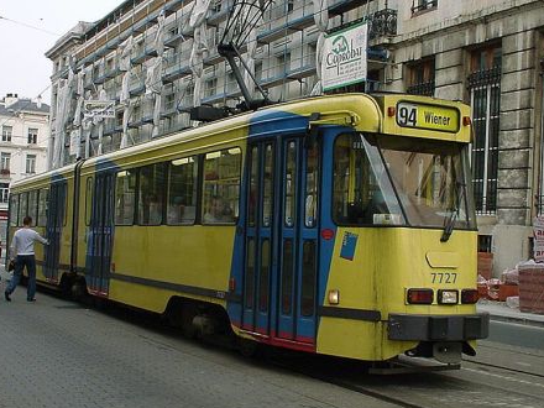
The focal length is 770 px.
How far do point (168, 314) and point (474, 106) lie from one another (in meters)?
16.4

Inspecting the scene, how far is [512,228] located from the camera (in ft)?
75.7

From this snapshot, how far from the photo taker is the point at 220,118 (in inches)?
469

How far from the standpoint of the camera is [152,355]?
1015cm

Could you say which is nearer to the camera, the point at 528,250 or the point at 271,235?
the point at 271,235

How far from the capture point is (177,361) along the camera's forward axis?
970cm

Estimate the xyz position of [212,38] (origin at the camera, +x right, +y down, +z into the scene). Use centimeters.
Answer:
(-309, -850, 3976)

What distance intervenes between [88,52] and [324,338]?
54867mm

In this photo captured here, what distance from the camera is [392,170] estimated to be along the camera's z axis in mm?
8209

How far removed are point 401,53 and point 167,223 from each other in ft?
60.2

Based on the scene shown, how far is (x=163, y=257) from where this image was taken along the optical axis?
1176cm

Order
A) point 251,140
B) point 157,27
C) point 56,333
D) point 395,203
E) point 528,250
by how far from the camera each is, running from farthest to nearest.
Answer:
point 157,27, point 528,250, point 56,333, point 251,140, point 395,203

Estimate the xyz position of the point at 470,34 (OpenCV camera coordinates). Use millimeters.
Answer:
(6407, -5492, 25089)

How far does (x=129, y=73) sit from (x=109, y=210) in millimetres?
34904

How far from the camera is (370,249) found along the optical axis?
26.3 ft

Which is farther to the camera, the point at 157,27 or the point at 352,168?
the point at 157,27

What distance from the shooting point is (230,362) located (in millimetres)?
9704

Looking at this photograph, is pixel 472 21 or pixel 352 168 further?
pixel 472 21

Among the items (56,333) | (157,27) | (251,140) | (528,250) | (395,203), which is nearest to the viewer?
(395,203)

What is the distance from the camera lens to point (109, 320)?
1398 centimetres

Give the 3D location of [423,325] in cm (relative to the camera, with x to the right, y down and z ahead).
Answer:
(153, 123, 787)

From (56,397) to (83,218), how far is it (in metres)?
8.82

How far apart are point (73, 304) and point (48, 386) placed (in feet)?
30.0
